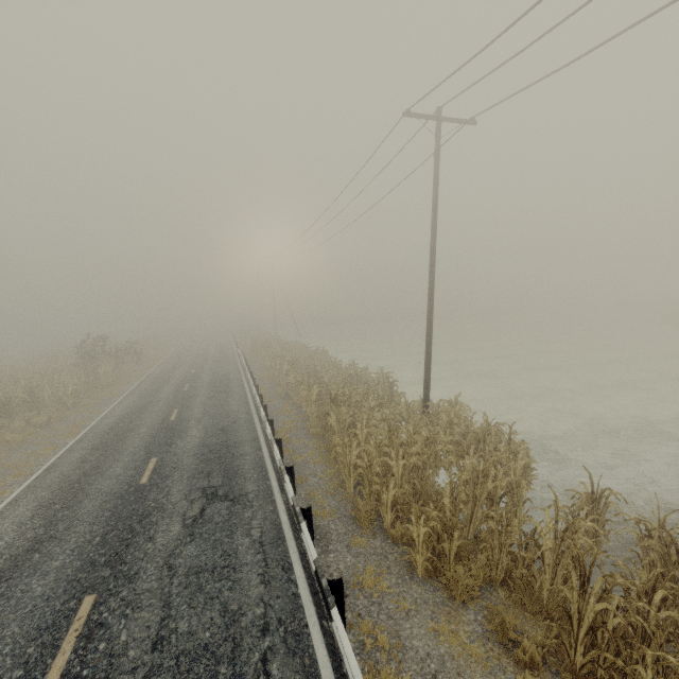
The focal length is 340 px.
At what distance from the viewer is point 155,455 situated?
38.7 ft

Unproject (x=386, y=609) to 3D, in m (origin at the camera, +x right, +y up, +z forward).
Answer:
(0.81, -4.63, 5.82)

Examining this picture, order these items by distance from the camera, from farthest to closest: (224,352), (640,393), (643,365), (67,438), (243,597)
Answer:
(224,352)
(643,365)
(640,393)
(67,438)
(243,597)

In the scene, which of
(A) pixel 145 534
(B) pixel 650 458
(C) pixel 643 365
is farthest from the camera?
(C) pixel 643 365

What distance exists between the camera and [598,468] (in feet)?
34.6

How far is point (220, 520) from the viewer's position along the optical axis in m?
8.12

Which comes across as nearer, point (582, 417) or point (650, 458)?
point (650, 458)

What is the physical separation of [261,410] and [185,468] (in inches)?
150

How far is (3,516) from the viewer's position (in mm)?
8898

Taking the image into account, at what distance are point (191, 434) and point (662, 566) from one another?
545 inches

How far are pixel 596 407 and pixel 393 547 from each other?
14.4 meters

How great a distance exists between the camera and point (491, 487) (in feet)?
24.6

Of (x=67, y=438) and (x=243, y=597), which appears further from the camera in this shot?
(x=67, y=438)

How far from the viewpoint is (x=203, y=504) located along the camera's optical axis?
878cm

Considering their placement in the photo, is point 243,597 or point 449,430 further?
point 449,430

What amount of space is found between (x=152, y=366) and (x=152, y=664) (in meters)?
30.7

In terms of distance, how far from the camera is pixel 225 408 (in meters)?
16.9

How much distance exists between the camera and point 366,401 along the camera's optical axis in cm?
1452
